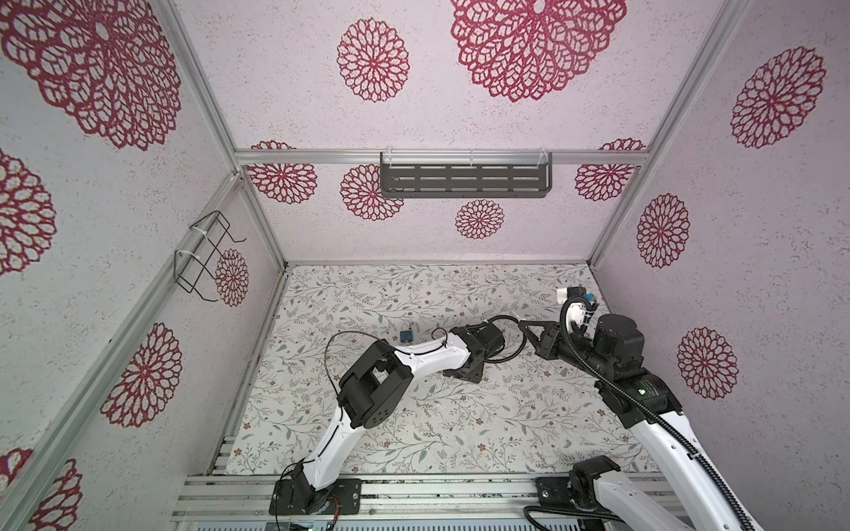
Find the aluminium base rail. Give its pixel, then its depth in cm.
(434, 498), 76.7 cm
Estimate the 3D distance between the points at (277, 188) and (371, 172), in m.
0.307
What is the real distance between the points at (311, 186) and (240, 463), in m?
0.791
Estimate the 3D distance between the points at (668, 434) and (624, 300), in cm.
75.6
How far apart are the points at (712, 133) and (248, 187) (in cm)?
123.6
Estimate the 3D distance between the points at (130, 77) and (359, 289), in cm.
74.3
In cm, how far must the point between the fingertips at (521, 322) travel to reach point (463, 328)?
12.5
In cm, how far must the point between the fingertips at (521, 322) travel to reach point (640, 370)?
23.0
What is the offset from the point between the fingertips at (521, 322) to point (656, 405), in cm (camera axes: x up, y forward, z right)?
-10.3, -22.0, 13.4
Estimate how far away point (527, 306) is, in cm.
111.3
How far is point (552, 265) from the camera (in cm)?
123.6
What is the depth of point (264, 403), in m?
0.901
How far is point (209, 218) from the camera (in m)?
0.823
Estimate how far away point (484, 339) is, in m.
0.765
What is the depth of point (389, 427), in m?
0.858
